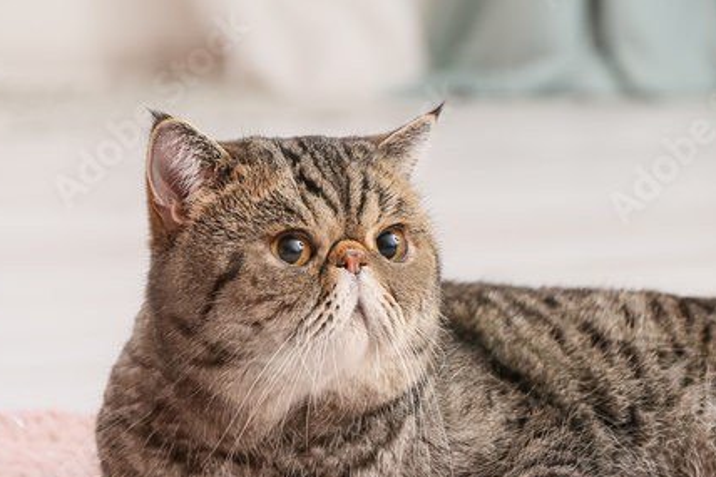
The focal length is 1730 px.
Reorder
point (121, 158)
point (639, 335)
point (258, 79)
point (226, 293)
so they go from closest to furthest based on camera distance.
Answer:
point (226, 293) < point (639, 335) < point (121, 158) < point (258, 79)

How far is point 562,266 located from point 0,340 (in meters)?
0.79

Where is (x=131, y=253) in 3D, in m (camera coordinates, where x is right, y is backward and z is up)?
(-0.34, -2.65, -0.02)

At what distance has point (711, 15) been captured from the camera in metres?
4.69

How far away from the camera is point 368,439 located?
1.30 m

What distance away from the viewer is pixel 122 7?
478 cm

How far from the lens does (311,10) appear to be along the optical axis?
14.7 feet

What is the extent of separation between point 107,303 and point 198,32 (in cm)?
262

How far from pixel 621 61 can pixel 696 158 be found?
1102 millimetres

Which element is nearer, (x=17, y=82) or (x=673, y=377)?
(x=673, y=377)

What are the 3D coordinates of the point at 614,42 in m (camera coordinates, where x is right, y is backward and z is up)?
(0.68, -4.58, 0.52)

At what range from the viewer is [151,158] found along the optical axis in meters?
1.25

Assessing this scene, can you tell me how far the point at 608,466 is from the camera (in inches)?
54.2

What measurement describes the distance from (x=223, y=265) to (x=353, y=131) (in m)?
2.61

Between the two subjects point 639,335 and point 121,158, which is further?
point 121,158

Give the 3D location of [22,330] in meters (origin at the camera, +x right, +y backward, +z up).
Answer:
(-0.41, -2.20, -0.11)

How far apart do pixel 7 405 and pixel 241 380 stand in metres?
0.70

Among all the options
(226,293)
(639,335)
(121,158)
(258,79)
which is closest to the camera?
(226,293)

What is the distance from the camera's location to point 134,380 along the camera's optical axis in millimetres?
1341

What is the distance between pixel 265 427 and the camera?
1.27 metres

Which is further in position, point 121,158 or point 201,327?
point 121,158

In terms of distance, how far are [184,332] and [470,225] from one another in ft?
5.10

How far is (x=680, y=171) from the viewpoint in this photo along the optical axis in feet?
10.9
